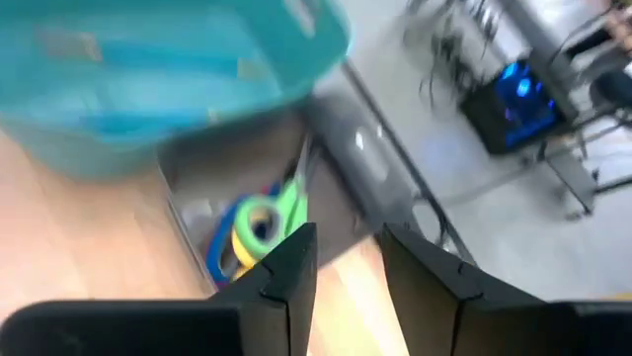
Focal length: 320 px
How far is it, along the gripper's heading, from the fingertips to the green scissors located at (277, 213)?
12.7 cm.

Operator question: is the green scissors located at (277, 213) to the gripper's left in this view? Write 1 for yes and 0 for no.
1

